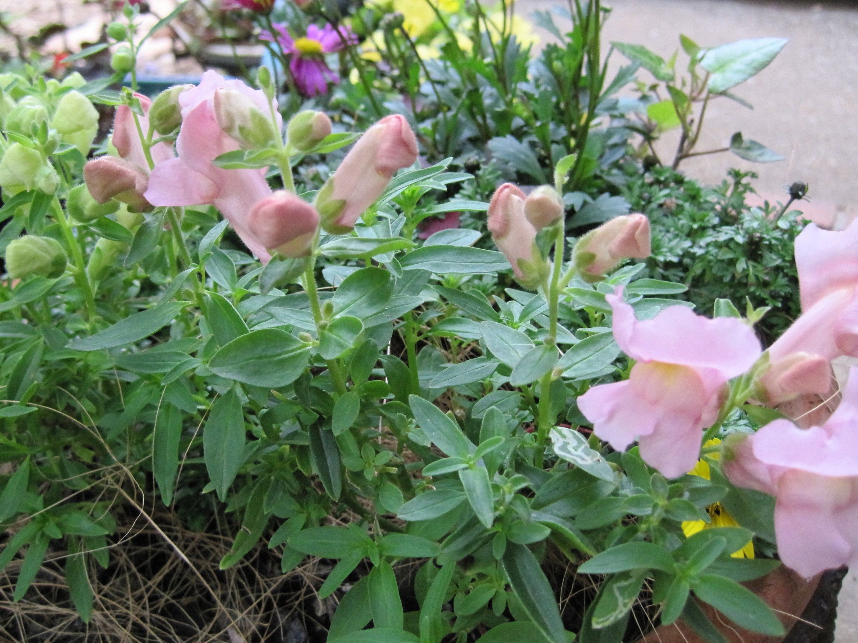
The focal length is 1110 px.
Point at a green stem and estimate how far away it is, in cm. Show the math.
Location: (76, 257)
Endpoints: (54, 195), (94, 318)
Span in the image = sqrt((94 - 54)**2 + (318 - 195)**2) = 129 px
Physical span ~ 3.2 cm
Distance from the camera = focal length * physical span / span in the image = 1110 * 3.2 / 129 = 27.5 cm
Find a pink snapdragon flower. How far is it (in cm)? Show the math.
Location: (200, 158)
Endpoints: (202, 75), (263, 262)
Span in the image = sqrt((263 - 202)**2 + (262 - 75)**2) = 197 px
Physical span ~ 3.9 cm
Distance from the camera = focal length * physical span / span in the image = 1110 * 3.9 / 197 = 22.0 cm
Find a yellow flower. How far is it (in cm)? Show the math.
Location: (714, 509)
Endpoints: (704, 444), (732, 556)
Span in the image = sqrt((732 - 704)**2 + (556 - 444)**2) = 115 px
Physical span ~ 2.6 cm
Distance from the camera = focal length * physical span / span in the image = 1110 * 2.6 / 115 = 25.1 cm
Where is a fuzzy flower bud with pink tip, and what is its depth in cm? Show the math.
Location: (366, 172)
Endpoints: (323, 226), (407, 120)
Span in the image = sqrt((407 - 323)**2 + (226 - 120)**2) = 135 px
Physical span ~ 2.6 cm
Distance from the camera = focal length * physical span / span in the image = 1110 * 2.6 / 135 = 21.4 cm
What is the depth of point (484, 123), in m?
0.389
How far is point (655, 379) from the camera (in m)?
0.197
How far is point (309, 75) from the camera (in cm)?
41.5
